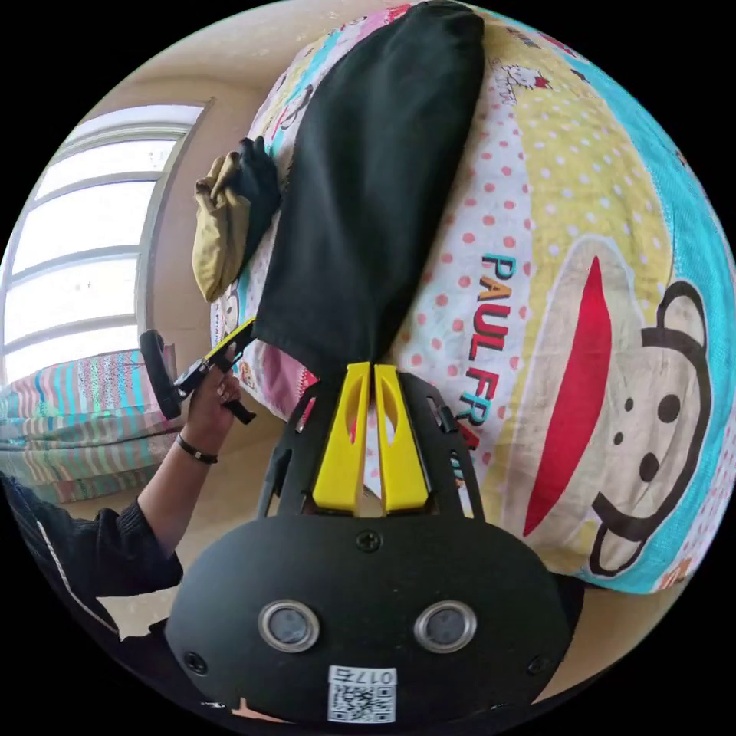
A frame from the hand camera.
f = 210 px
Along the camera's viewing axis, pixel (547, 328) is 4.1 inches out.
Pixel (540, 428) and pixel (471, 349) are 2.8 inches apart.
The scene depth at pixel (198, 309) is 37.2 inches.
